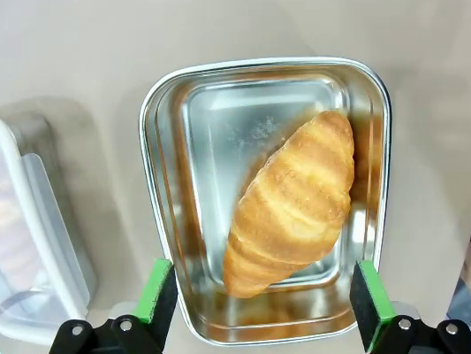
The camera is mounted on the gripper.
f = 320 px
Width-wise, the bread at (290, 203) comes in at 6 cm.
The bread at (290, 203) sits 18 cm from the camera.
